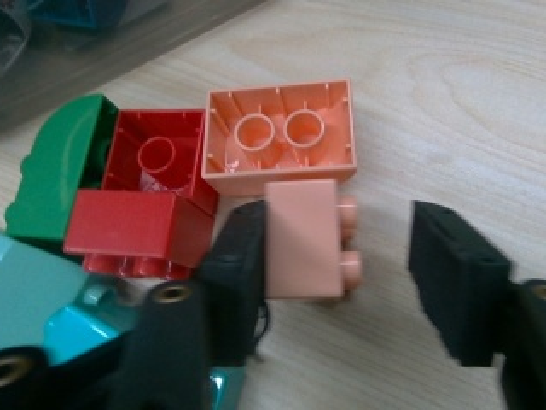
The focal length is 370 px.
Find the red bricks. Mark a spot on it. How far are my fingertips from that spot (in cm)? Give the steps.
Where the fingertips would meet: pixel (337, 226), depth: about 11.2 cm
Red bricks: pixel (147, 200), depth: about 10.4 cm
Forward = object depth - fingertip depth = 10.4 - 11.2 = -0.8 cm
Right of the fingertips: about -5.4 cm
Down from the fingertips: about -0.8 cm
Straight-line distance = sqrt(forward^2 + right^2 + down^2) = sqrt((-0.8)^2 + (-5.4)^2 + (-0.8)^2) = 5.5 cm
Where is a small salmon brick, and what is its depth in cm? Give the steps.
Location: (309, 238)
Edge pixels: (313, 181), (313, 298)
Apparent size = 298 - 181 = 117 px
Actual size: about 2.8 cm
Distance from the camera = focal length * actual size / apparent size = 370 * 2.8 / 117 = 8.9 cm
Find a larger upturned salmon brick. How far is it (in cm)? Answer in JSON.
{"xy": [280, 135], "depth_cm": 12.6}
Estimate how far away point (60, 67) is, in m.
0.159
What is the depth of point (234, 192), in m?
0.127
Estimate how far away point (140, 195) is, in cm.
10.5
